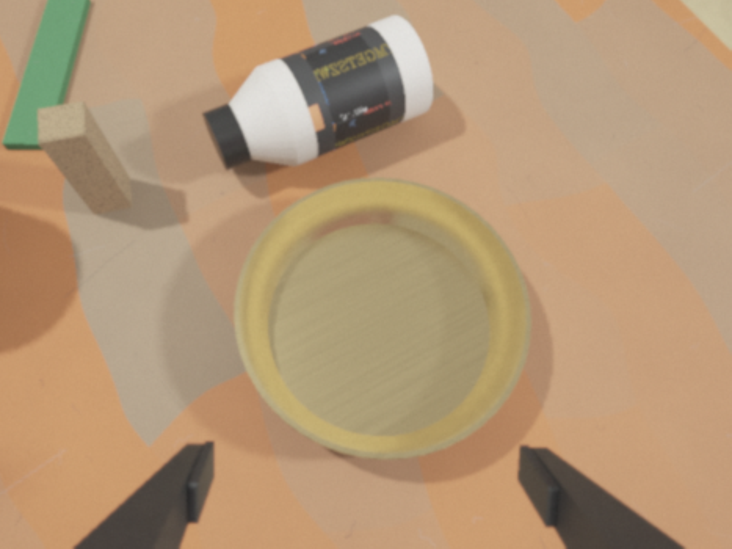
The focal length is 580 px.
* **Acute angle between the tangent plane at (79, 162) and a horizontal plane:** 90°
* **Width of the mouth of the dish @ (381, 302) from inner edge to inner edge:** 11.9cm
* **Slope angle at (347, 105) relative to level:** 53°
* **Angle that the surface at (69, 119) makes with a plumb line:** 90°
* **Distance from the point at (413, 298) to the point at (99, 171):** 15.5cm
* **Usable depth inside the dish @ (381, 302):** 2.4cm
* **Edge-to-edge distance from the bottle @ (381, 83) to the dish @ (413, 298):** 2.3cm
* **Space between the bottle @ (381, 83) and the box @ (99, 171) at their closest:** 4.6cm
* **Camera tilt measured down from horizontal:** 67°
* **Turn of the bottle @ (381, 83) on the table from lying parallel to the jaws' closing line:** 27°
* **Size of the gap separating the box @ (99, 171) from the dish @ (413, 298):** 7.7cm
